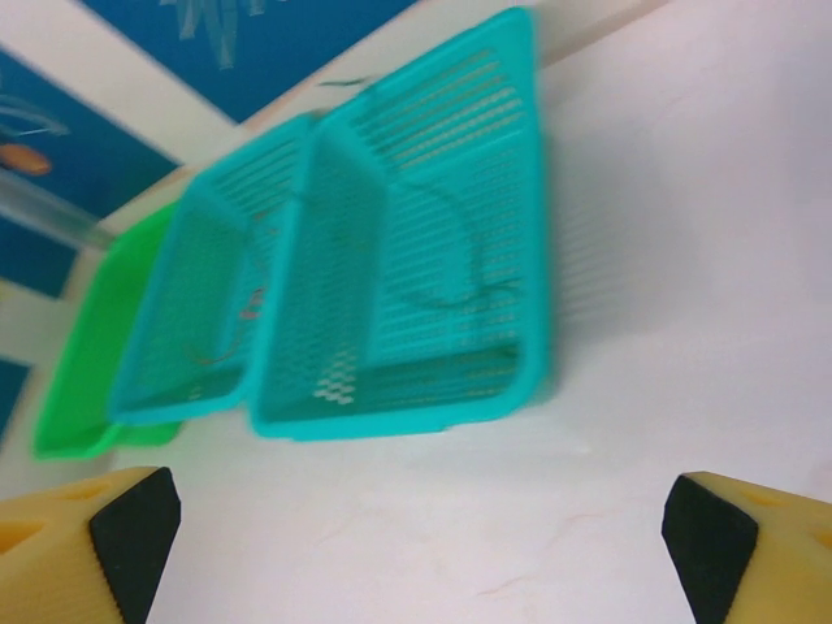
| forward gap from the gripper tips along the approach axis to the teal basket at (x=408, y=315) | 14.7in |
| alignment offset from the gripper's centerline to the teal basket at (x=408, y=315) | 0.4in left; 6.0in down |
